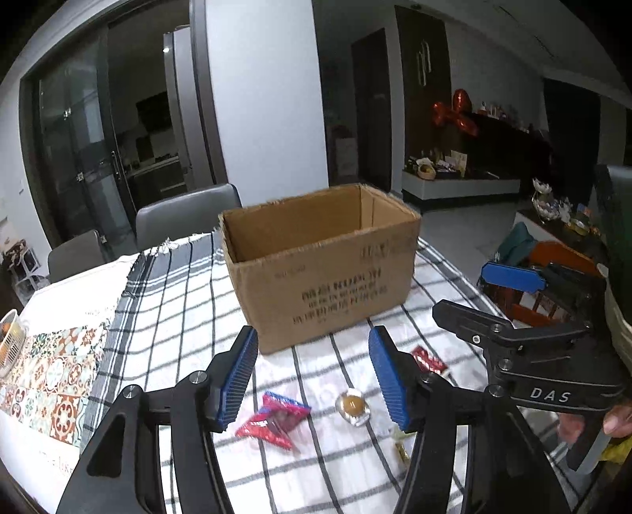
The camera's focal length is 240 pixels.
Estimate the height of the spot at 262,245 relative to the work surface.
3 inches
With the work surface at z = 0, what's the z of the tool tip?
7 inches
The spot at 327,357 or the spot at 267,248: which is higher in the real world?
the spot at 267,248
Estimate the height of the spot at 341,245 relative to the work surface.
6 inches
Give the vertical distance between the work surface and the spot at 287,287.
4 inches
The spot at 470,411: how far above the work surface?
8 inches
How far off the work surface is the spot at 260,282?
5 inches
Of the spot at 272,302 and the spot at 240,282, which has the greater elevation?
the spot at 240,282
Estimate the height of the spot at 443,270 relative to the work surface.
0 inches
